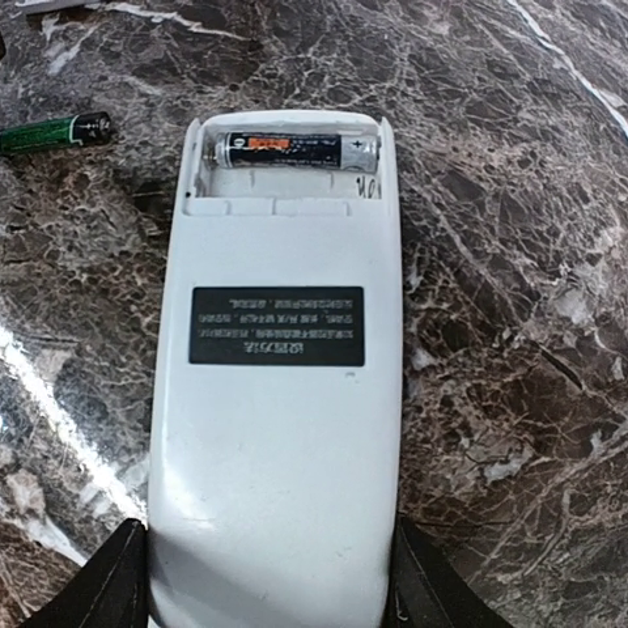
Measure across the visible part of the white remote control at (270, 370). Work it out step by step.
Physical size ≈ 5.3 cm
Opposite edges: (157, 364), (402, 377)
Size in pixels = √((402 − 157)² + (377 − 364)²) = 245 px
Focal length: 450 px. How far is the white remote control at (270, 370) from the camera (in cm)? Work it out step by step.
Depth = focal length × physical size ÷ size in pixels = 450 × 5.3 ÷ 245 = 9.7 cm
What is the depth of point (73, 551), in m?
0.102
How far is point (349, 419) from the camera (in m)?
0.088
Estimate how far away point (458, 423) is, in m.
0.105
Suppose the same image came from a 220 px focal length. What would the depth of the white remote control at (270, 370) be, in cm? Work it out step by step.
Depth = focal length × physical size ÷ size in pixels = 220 × 5.3 ÷ 245 = 4.8 cm
